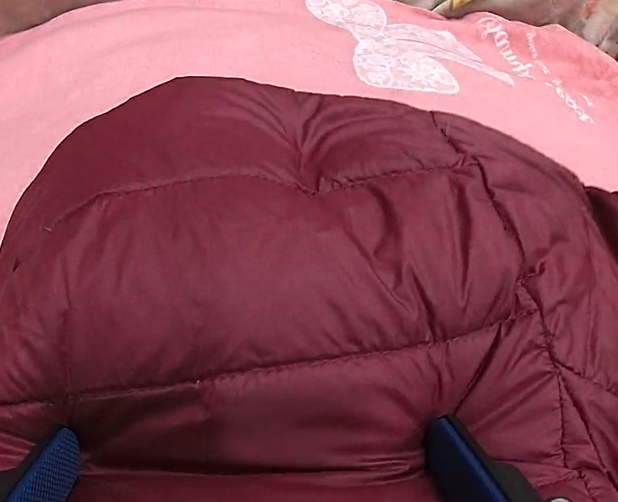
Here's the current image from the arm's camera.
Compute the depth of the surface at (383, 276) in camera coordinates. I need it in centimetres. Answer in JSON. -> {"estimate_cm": 11}
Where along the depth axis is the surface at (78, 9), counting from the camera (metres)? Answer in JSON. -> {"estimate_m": 0.43}
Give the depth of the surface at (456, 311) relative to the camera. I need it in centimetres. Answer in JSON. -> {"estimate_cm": 11}
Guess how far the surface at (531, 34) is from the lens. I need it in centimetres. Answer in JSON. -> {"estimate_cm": 55}
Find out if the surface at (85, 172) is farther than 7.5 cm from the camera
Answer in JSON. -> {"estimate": true}
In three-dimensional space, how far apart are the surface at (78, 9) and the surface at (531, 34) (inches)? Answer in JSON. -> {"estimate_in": 26}
